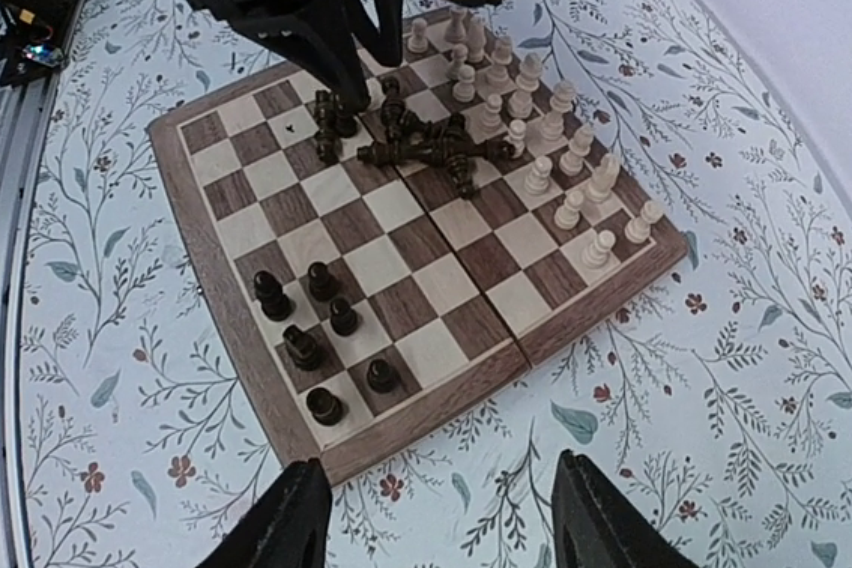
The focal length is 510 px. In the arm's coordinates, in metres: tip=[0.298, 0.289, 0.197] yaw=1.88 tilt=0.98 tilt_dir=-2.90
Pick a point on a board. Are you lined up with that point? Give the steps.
Board: at (469, 290)
Where the gripper would land if lowered straight down: (406, 491)
Gap right in the image: about 0.036 m
Gap up in the image: about 0.111 m
Image right, in the arm's axes = (cos(yaw), sin(yaw)) = (cos(1.88), sin(1.88)) = (-0.304, 0.953)
Image up, in the arm's axes = (-sin(yaw), cos(yaw)) = (-0.953, -0.304)
Move = gap right * image right + gap up * image up = 0.036 * (-0.304, 0.953) + 0.111 * (-0.953, -0.304) = (-0.117, 0.001) m
Target = tip + move = (0.298, 0.289) + (-0.117, 0.001) = (0.181, 0.290) m
Distance to move = sqrt((-0.117)^2 + 0.001^2) = 0.117 m
Lined up (within 0.02 m)? 0.117 >= 0.02, so no
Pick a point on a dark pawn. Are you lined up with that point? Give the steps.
Dark pawn: at (343, 314)
Where the gripper would land if lowered straight down: (406, 491)
Gap right in the image: about -0.034 m
Gap up in the image: about 0.087 m
Image right, in the arm's axes = (cos(yaw), sin(yaw)) = (cos(1.88), sin(1.88)) = (-0.304, 0.953)
Image up, in the arm's axes = (-sin(yaw), cos(yaw)) = (-0.953, -0.304)
Move = gap right * image right + gap up * image up = -0.034 * (-0.304, 0.953) + 0.087 * (-0.953, -0.304) = (-0.073, -0.059) m
Target = tip + move = (0.298, 0.289) + (-0.073, -0.059) = (0.225, 0.230) m
Distance to move = sqrt((-0.073)^2 + (-0.059)^2) = 0.094 m
Lined up (within 0.02 m)? 0.094 >= 0.02, so no
